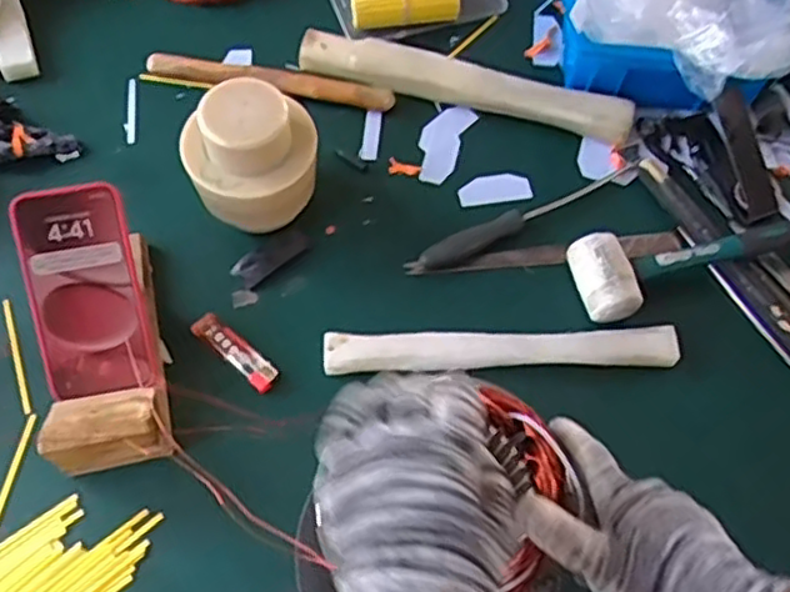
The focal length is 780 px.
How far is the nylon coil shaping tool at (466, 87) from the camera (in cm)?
76.5
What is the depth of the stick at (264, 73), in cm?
77.4
